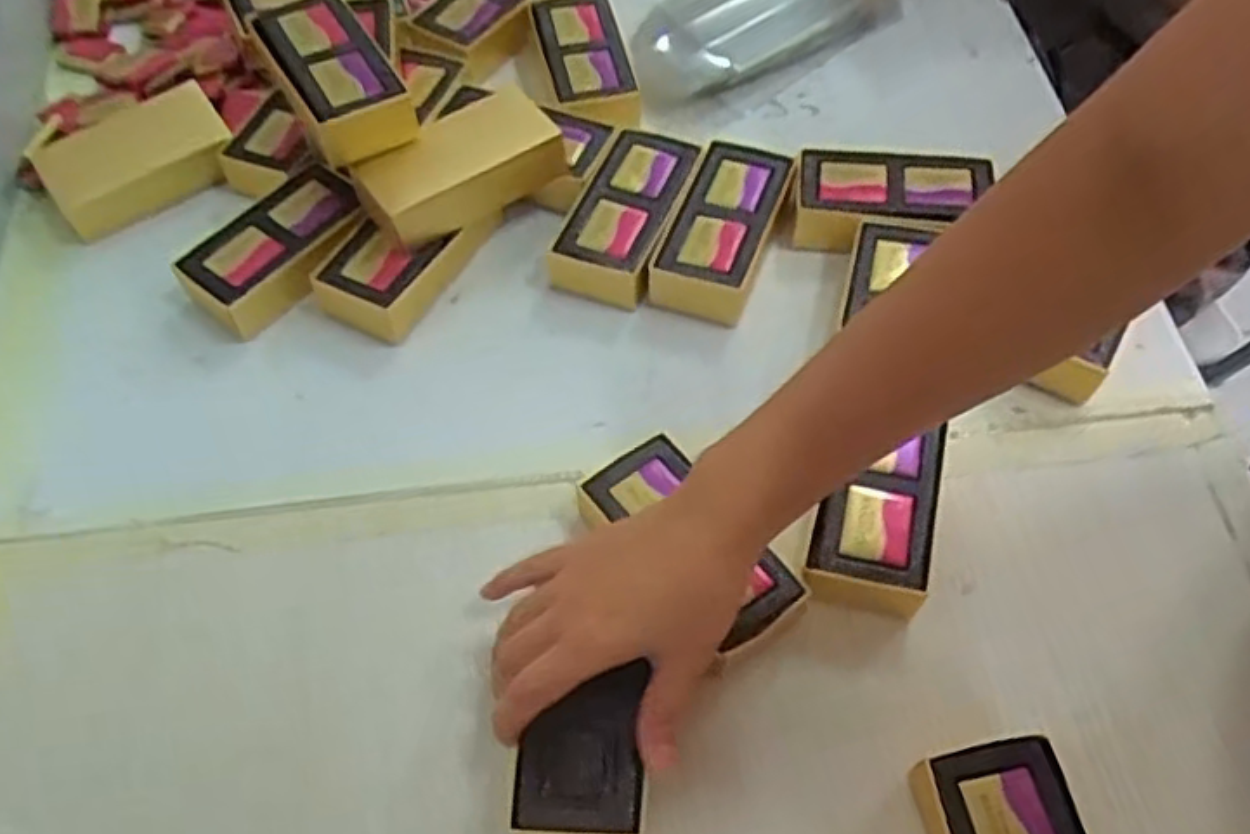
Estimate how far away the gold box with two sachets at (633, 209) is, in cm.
59.5
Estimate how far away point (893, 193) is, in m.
0.57
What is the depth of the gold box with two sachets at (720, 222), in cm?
58.4
